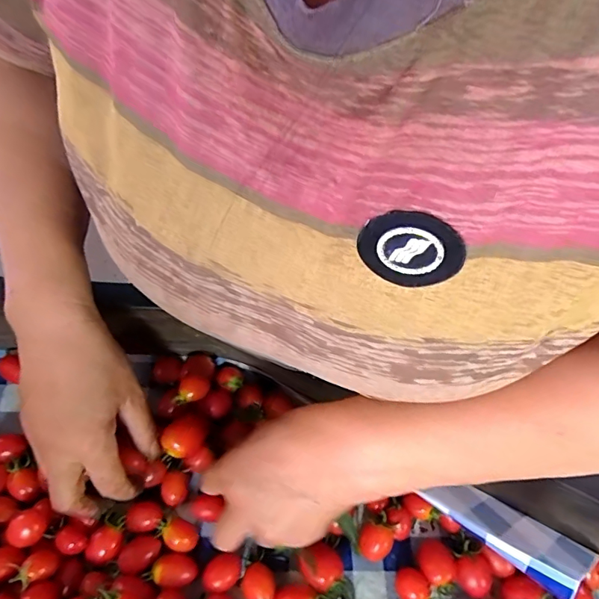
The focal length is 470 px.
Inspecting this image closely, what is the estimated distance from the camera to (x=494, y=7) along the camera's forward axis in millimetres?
142

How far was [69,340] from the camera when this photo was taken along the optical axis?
0.989 ft

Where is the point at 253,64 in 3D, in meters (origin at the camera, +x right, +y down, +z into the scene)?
(-0.017, -0.085, 0.180)

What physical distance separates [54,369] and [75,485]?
0.258 feet

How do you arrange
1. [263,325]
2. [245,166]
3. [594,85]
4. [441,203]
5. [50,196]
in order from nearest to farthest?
[594,85]
[441,203]
[245,166]
[263,325]
[50,196]

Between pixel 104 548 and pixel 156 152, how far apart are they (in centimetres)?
28.3

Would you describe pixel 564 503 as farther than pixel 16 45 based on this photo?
Yes

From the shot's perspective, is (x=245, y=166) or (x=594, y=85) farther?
(x=245, y=166)

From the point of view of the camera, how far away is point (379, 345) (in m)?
0.200

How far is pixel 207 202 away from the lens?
7.86 inches

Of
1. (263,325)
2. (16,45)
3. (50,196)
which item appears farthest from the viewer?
(50,196)

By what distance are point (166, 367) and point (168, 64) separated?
27.6 centimetres

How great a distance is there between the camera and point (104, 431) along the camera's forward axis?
30.0cm

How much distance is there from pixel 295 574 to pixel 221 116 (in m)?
0.313

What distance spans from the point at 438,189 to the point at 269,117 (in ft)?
0.225

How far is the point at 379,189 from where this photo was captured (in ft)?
0.569

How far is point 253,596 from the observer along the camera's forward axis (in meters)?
0.315

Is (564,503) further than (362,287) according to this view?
Yes

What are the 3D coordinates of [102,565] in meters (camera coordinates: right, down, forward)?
(-0.142, 0.192, 0.323)

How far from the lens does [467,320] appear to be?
186mm

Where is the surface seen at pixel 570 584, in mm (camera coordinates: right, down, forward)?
(147, 155, 247)

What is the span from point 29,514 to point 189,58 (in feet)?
1.002

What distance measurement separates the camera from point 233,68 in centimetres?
17.7
